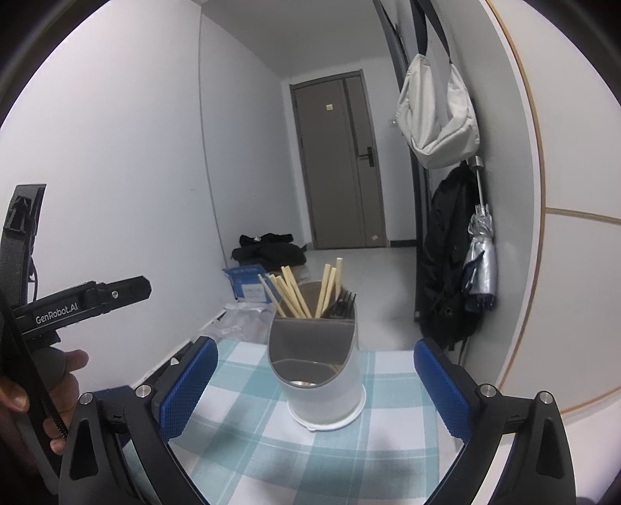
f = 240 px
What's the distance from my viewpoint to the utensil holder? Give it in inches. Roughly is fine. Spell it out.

ten inches

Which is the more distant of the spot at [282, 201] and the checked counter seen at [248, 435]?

the spot at [282, 201]

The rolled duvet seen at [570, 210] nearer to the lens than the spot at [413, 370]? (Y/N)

not in frame

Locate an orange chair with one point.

no orange chair visible

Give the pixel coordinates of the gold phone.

can't see any gold phone

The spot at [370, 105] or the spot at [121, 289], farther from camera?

the spot at [370, 105]

